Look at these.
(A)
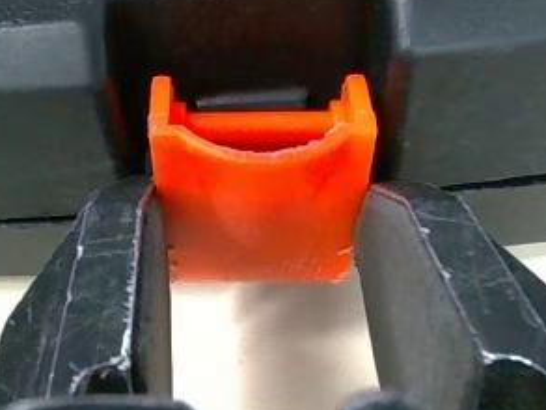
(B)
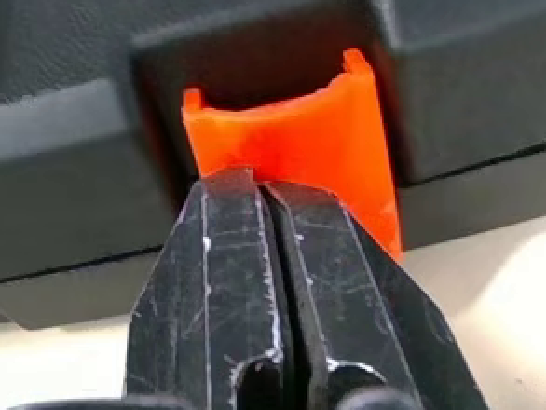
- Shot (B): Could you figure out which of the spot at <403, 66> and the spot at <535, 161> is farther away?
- The spot at <535, 161>.
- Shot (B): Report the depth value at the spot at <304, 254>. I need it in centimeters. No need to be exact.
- 8 centimetres.
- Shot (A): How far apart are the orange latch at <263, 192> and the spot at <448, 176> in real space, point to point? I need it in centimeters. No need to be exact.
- 3 centimetres.
